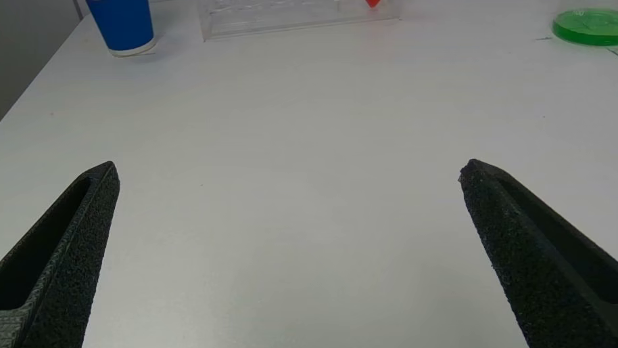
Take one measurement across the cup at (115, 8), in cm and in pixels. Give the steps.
Physical size ≈ 6.6 cm
Opposite edges: (91, 12), (148, 3)
Apparent size = √((148 − 91)² + (12 − 3)²) = 58 px
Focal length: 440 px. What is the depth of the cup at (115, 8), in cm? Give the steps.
Distance from the camera = focal length × physical size ÷ apparent size = 440 × 6.6 ÷ 58 = 50.1 cm
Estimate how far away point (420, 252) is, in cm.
26.0
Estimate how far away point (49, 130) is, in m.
0.421
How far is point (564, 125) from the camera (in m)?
0.332
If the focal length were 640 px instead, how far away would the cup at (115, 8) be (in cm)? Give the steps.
Distance from the camera = focal length × physical size ÷ apparent size = 640 × 6.6 ÷ 58 = 72.8 cm
